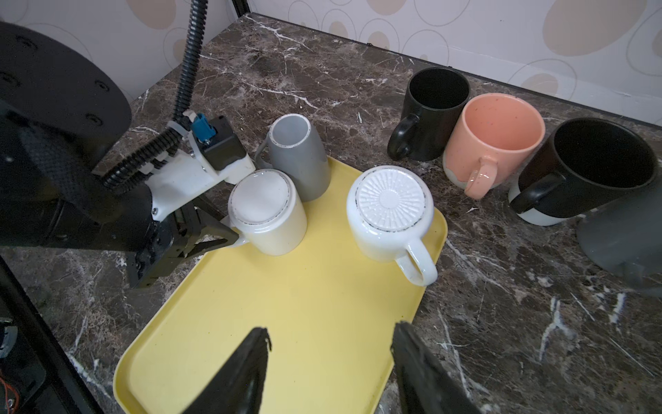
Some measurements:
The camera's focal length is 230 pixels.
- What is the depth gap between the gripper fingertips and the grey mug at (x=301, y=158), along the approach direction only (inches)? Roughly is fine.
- Approximately 9 inches.
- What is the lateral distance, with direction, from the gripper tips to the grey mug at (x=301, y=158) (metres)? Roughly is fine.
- Left by 0.03 metres.
